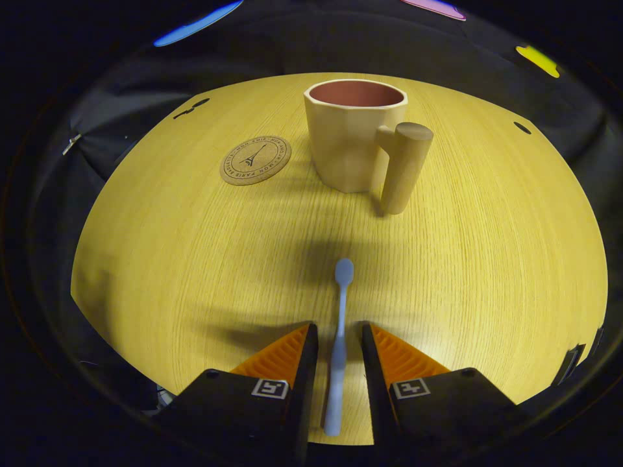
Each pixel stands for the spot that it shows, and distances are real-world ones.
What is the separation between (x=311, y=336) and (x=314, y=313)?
2.6cm

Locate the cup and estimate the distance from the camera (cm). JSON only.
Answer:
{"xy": [346, 139], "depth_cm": 12.7}

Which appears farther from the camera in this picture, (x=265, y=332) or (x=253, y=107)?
(x=253, y=107)

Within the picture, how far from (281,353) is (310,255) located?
0.291ft

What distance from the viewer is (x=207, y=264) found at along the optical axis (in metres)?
0.176

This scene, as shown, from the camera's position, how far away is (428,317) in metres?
0.130

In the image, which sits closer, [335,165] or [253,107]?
[335,165]

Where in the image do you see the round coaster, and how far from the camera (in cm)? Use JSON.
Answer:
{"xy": [255, 159], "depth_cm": 22.8}

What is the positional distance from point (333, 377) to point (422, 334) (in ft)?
0.251

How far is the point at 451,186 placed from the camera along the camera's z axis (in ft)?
0.593

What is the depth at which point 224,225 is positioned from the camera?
192 millimetres

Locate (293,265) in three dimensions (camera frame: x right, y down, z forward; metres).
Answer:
(-0.015, 0.029, 0.165)

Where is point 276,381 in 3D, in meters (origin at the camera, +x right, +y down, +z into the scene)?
(-0.017, 0.070, 0.067)

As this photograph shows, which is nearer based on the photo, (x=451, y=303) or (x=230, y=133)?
(x=451, y=303)

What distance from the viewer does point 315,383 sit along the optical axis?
0.391ft

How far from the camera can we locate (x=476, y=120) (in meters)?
0.237

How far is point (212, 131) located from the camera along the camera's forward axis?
287 mm

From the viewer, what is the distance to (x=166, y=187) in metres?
0.239

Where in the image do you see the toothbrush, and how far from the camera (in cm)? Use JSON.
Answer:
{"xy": [338, 336], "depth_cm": 13.2}

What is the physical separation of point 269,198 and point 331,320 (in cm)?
13.7
